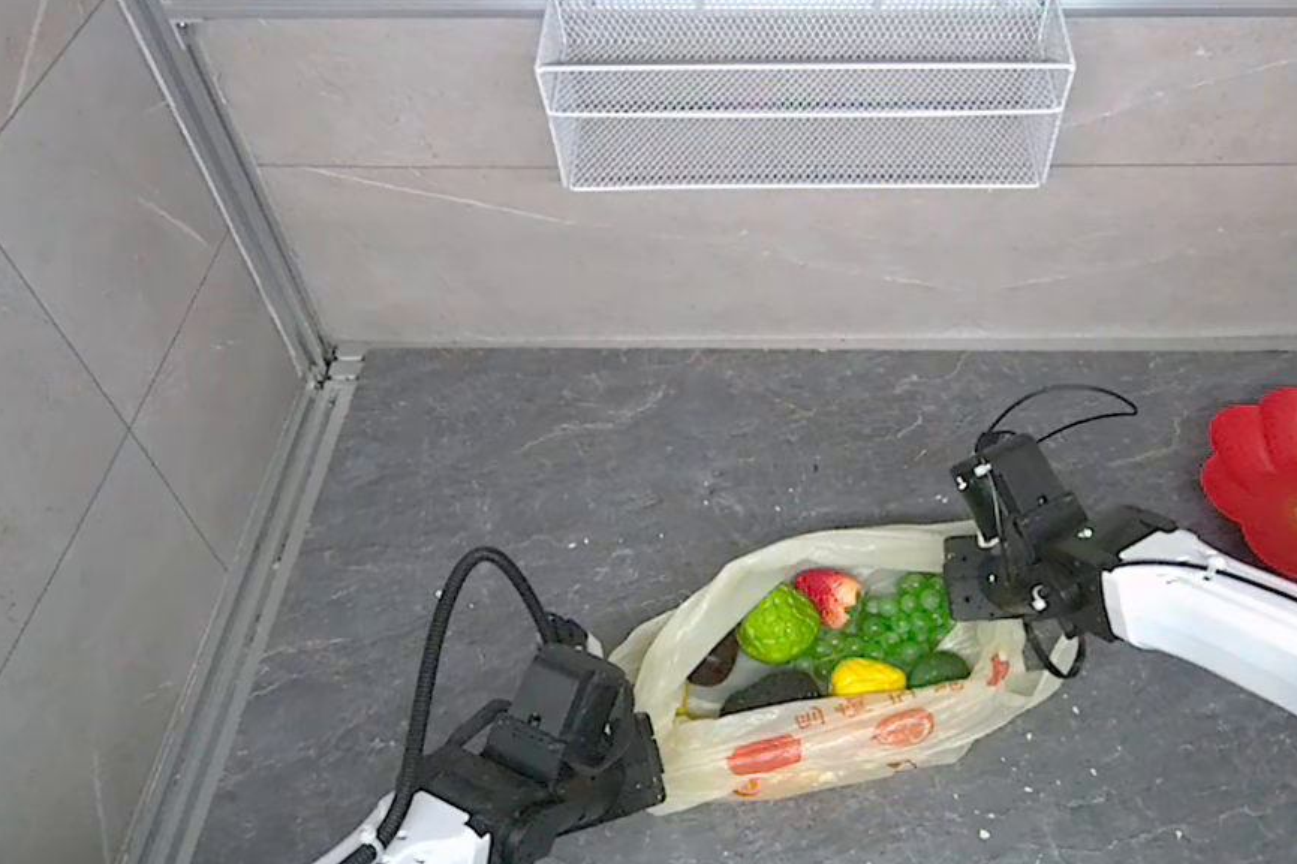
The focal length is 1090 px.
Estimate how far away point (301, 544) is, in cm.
106.9
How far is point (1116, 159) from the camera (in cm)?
108.2
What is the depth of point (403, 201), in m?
1.112
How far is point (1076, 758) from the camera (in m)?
0.928
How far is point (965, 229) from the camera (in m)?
1.154
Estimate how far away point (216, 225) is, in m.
1.082
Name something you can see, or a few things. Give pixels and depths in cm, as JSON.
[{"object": "white wire mesh basket", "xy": [644, 102], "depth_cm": 90.2}]
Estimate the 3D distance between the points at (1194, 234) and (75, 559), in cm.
107.8
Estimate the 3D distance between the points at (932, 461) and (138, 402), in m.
0.743
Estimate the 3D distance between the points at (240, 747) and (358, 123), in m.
0.581
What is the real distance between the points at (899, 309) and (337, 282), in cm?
62.2
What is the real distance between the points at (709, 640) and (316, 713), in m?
0.367
